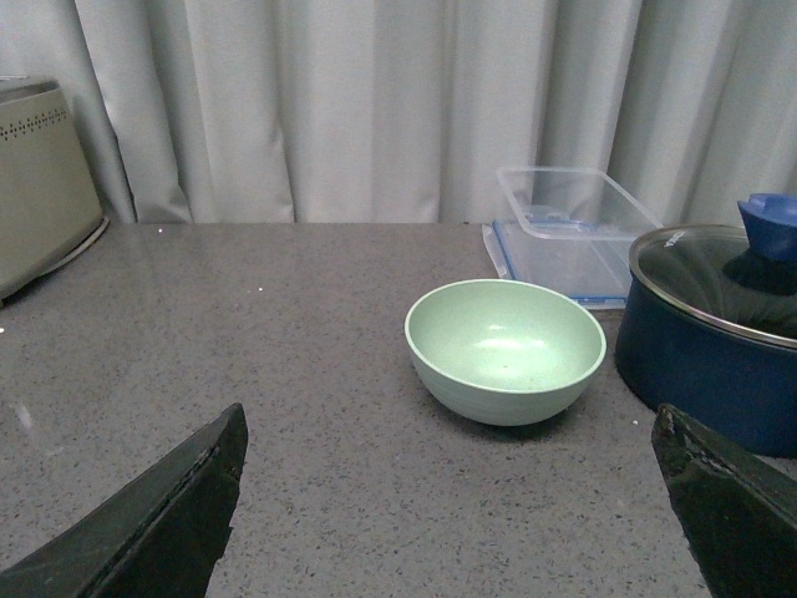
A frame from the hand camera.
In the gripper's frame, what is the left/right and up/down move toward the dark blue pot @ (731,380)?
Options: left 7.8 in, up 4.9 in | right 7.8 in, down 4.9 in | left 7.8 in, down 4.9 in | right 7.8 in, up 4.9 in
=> right 7.8 in, down 4.9 in
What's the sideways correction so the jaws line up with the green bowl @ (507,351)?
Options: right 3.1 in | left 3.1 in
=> right 3.1 in
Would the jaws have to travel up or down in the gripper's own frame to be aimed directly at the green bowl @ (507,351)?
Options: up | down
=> down
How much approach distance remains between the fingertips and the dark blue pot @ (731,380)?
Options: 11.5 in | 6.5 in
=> 6.5 in
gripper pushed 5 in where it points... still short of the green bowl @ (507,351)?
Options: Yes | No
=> Yes
